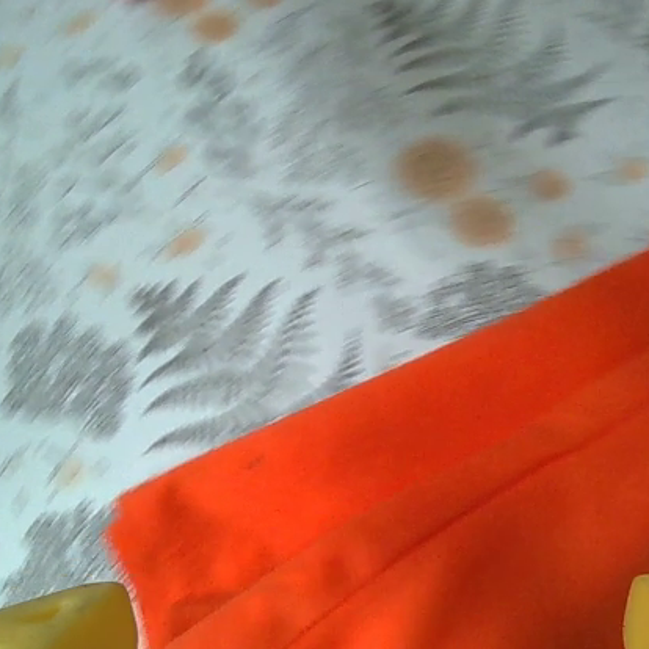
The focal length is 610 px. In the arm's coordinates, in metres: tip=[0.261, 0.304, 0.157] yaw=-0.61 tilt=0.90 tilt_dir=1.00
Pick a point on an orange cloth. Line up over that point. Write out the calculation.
Orange cloth: pixel (394, 571)
Spot straight below the gripper: (399, 646)
Error right in the picture ≈ -0.002 m
Error up in the picture ≈ 0.023 m
Picture right, in the arm's axes = (cos(yaw), sin(yaw)) = (cos(-0.61), sin(-0.61)) = (0.820, -0.573)
Picture up, in the arm's axes = (-sin(yaw), cos(yaw)) = (0.573, 0.820)
Move = error right × picture right + error up × picture up = -0.002 × (0.820, -0.573) + 0.023 × (0.573, 0.820) = (0.012, 0.020) m
New position = tip + move = (0.261, 0.304) + (0.012, 0.020) = (0.273, 0.324) m
Length of the move = √(0.012² + 0.020²) = 0.023 m
Lined up to begin with (within 0.02 m)? 0.023 ≥ 0.02, so no
